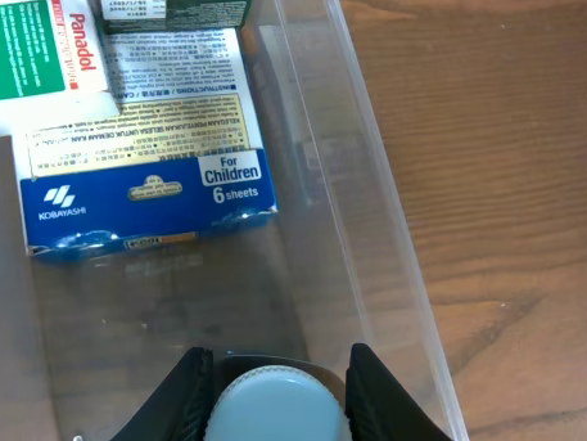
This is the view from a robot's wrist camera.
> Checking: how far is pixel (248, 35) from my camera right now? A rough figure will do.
approximately 232 mm
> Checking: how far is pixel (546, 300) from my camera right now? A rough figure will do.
approximately 246 mm
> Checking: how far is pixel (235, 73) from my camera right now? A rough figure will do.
approximately 194 mm
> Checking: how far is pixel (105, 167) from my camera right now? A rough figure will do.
approximately 170 mm
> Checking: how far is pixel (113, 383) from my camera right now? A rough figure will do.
approximately 177 mm
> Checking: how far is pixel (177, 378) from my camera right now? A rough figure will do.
approximately 75 mm
